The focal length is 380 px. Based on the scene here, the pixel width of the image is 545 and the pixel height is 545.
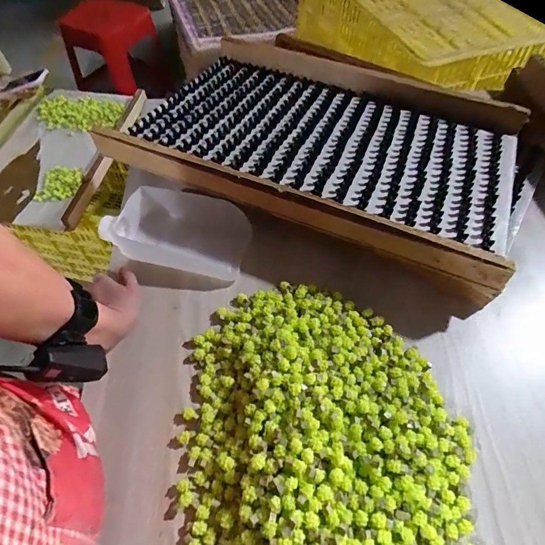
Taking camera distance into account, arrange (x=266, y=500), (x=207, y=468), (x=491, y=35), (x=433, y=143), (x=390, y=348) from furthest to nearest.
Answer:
(x=491, y=35) > (x=433, y=143) > (x=390, y=348) > (x=207, y=468) > (x=266, y=500)

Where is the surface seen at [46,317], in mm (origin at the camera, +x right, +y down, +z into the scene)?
(-202, 40, 342)

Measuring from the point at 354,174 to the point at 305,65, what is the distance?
288 mm

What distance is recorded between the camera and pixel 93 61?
1406 millimetres

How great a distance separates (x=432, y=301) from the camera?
0.526m

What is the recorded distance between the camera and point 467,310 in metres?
0.510

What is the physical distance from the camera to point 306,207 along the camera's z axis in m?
0.498

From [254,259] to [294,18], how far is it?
3.407 ft

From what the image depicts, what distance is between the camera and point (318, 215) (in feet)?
1.635

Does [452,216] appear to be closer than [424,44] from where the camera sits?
Yes

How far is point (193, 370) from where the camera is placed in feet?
1.517

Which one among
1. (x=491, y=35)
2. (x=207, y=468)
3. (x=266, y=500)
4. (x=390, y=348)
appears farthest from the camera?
(x=491, y=35)

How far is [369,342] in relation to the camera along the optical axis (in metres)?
0.476

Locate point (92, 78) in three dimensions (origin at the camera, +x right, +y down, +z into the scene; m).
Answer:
(-0.701, -0.756, 1.498)

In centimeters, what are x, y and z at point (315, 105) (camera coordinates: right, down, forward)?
(7.9, -30.8, 70.9)

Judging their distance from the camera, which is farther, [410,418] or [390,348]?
[390,348]

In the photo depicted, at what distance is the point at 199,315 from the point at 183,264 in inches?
3.15

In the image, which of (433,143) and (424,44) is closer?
(433,143)

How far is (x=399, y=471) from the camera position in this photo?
39.1 centimetres

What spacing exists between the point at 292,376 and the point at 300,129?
1.384 feet

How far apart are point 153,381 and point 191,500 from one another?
0.142 metres

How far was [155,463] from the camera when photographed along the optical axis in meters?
0.411

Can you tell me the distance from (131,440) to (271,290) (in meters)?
0.243
